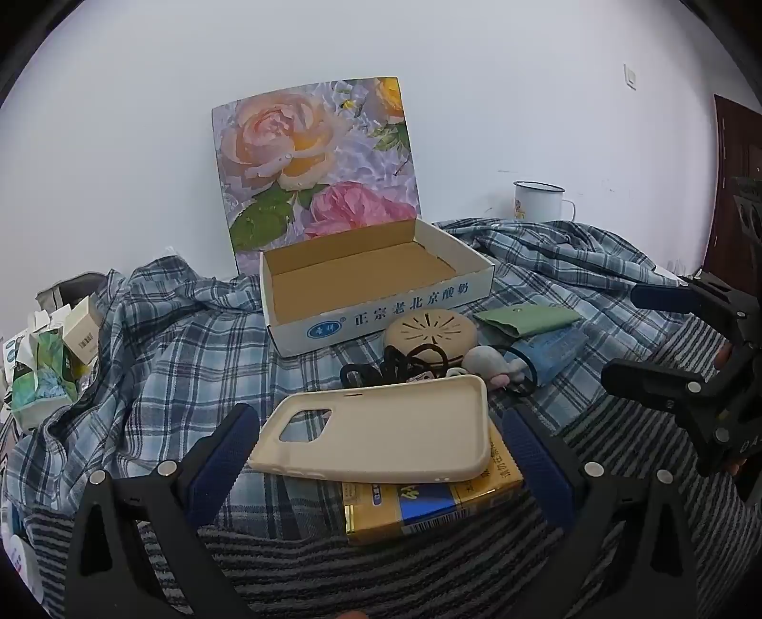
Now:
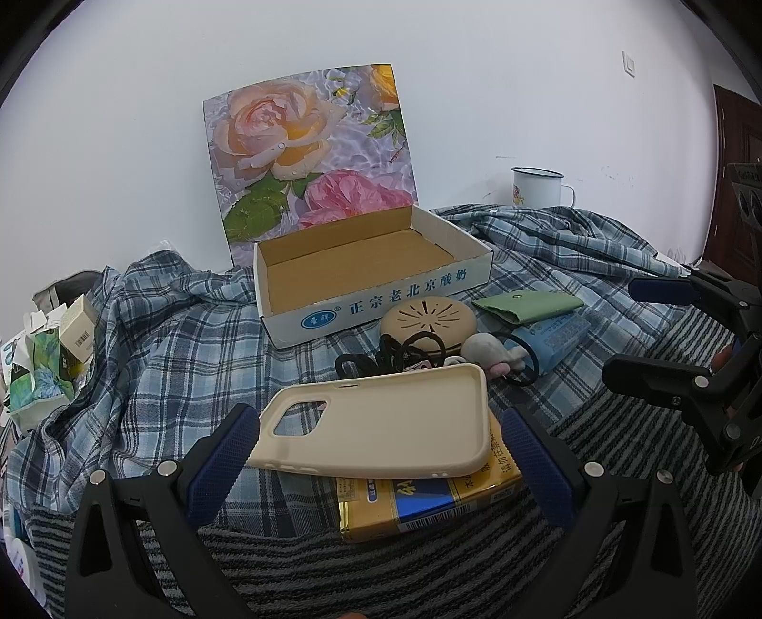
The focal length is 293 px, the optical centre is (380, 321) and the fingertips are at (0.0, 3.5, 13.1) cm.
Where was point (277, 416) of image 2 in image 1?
[283, 422]
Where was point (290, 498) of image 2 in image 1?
[296, 502]
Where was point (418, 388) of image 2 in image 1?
[421, 398]
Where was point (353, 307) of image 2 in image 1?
[357, 318]
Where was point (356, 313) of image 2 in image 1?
[361, 324]
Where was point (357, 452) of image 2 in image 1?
[362, 458]
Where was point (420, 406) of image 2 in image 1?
[423, 416]
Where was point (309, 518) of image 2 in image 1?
[315, 521]
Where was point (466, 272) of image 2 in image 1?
[468, 286]
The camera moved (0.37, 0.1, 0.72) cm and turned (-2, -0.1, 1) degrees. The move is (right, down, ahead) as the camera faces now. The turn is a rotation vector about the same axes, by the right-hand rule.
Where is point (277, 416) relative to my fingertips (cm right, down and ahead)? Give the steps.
In image 1: (283, 422)
Lens distortion: small
Without the rotation = (283, 422) rotated by (2, 0.1, -1) degrees = (286, 412)
Parallax in x = 286 - 277 = 9 px, too small to triangulate
Depth by eye ~ 19.4 cm
Right of the camera ~ -7.4 cm
Down from the camera ~ 6.8 cm
From the fingertips = (right, down, depth) - fingertips = (-7.4, 6.8, 19.4) - (0.0, 3.5, 13.1) = (-7.4, 3.3, 6.3) cm
Between the fingers? no
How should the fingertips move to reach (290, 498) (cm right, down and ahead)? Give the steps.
In image 1: (296, 502)
Lens distortion: too large to triangulate
Depth by eye ~ 13.6 cm
Right of the camera ~ -5.1 cm
Down from the camera ~ 9.9 cm
From the fingertips = (right, down, depth) - fingertips = (-5.1, 9.9, 13.6) - (0.0, 3.5, 13.1) = (-5.1, 6.4, 0.5) cm
Between the fingers? no
